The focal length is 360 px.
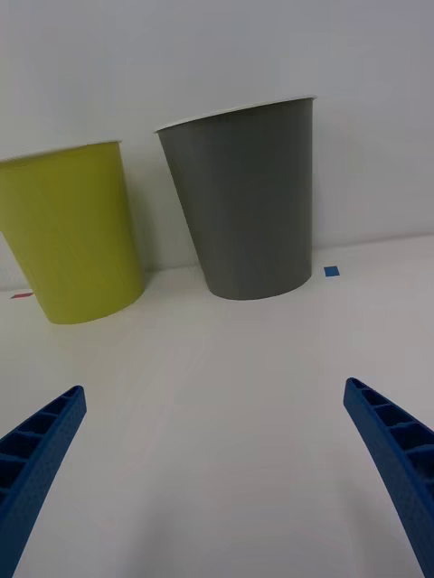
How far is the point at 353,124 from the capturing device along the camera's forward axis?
526mm

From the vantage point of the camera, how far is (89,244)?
1.542ft

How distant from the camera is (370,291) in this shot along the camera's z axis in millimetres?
437

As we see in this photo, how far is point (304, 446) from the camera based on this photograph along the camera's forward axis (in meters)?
0.245

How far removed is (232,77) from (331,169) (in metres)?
0.203

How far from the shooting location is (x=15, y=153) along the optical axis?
606 millimetres

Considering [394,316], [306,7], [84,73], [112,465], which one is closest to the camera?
[112,465]

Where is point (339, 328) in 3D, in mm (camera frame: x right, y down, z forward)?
(131, 41, 375)

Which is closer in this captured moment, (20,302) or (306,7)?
(306,7)

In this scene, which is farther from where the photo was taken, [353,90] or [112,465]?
[353,90]

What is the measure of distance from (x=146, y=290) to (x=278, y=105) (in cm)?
33.9

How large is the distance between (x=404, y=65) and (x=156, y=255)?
47.8 cm

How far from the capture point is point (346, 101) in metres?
0.514

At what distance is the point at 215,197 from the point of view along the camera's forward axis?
1.381ft

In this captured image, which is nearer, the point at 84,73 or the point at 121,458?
the point at 121,458

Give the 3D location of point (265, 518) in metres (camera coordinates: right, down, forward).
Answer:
(0.029, 0.133, 0.204)

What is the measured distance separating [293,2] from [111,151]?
12.41 inches

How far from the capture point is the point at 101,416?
31.2 centimetres

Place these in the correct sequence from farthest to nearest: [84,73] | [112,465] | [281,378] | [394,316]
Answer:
[84,73], [394,316], [281,378], [112,465]

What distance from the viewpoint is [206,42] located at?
50.1 centimetres

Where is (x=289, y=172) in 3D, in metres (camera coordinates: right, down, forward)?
(0.086, -0.137, 0.410)

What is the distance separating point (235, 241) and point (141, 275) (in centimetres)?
20.0

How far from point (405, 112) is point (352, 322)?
349 mm
